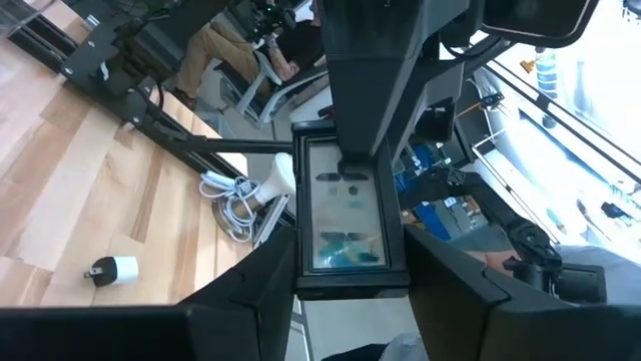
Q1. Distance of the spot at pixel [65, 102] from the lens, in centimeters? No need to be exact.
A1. approx. 46 centimeters

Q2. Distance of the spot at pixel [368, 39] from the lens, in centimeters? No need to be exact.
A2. approx. 12 centimeters

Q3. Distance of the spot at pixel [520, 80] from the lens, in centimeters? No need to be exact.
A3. approx. 302 centimeters

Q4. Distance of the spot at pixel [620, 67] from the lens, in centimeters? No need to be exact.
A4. approx. 285 centimeters

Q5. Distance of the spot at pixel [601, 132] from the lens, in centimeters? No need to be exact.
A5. approx. 233 centimeters

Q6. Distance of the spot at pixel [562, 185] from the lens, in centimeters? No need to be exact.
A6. approx. 422 centimeters

